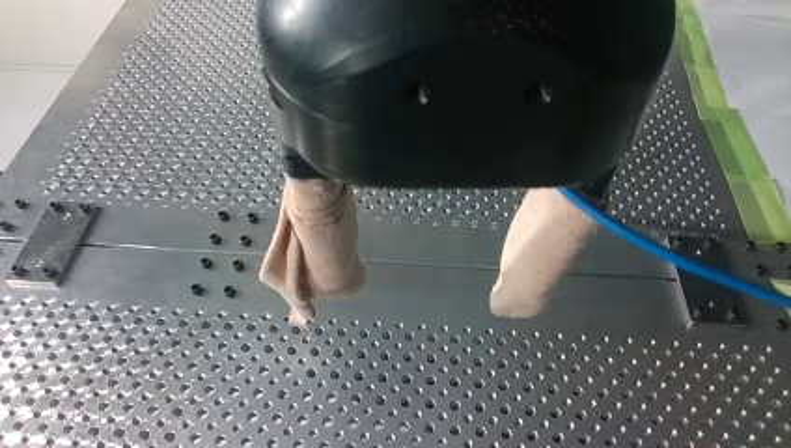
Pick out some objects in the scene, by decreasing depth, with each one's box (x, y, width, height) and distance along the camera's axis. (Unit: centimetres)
green tape: [677, 0, 114, 245]; 58.8 cm
black metal plate: [6, 202, 93, 85]; 53.9 cm

